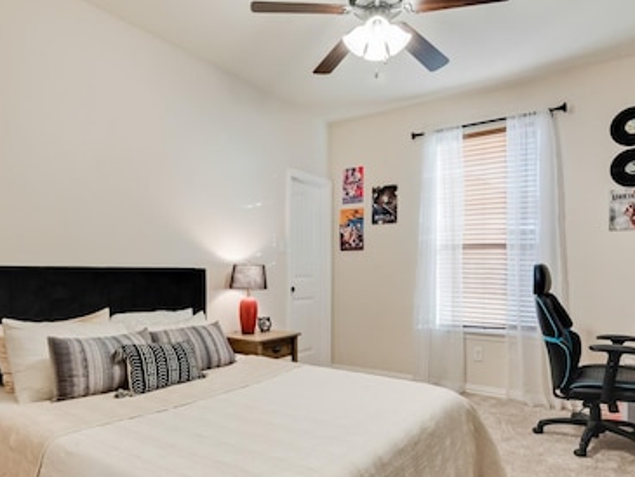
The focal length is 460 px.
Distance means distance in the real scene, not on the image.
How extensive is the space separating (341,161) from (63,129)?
286 centimetres

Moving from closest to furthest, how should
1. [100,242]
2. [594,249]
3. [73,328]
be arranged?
[73,328]
[100,242]
[594,249]

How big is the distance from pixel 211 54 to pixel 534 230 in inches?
117

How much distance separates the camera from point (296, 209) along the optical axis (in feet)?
15.5

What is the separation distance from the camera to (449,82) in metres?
4.08

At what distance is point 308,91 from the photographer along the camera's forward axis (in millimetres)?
4340

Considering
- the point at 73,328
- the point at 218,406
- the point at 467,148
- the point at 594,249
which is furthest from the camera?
the point at 467,148

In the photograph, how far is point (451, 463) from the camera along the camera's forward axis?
1.92 meters

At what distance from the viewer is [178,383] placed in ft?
7.71

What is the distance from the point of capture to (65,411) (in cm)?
191

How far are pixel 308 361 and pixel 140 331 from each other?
2.48 meters

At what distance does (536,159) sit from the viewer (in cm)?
386

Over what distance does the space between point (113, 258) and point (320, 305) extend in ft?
7.79

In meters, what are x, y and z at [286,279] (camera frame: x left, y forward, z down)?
(0.30, 4.48, 0.41)

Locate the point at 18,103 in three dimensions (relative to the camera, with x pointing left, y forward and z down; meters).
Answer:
(1.68, 2.72, -0.75)

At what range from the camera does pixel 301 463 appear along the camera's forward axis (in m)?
1.40

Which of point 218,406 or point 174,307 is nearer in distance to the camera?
point 218,406

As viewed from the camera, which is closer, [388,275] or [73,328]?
[73,328]

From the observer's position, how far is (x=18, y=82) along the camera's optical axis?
2729 mm

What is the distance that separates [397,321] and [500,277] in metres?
1.11

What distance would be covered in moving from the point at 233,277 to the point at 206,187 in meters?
0.76

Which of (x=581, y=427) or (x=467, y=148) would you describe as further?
(x=467, y=148)

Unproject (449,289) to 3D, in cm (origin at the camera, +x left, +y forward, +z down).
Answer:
(-125, 426, 49)
